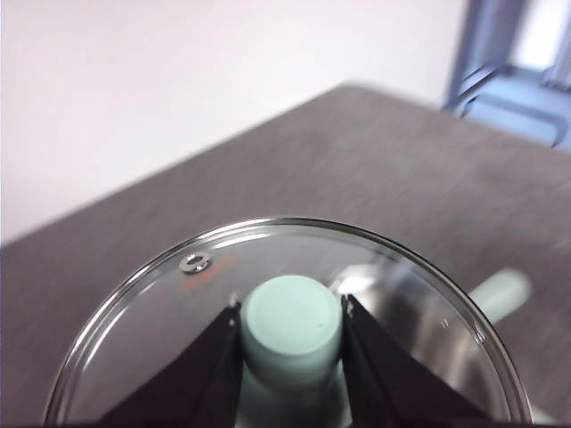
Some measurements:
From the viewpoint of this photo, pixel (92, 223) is 0.56 m away.
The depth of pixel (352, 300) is 0.11 m.
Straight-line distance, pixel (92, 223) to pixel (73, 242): 0.04 m.
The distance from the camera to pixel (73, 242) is 0.53 m.
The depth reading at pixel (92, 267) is 0.49 m.
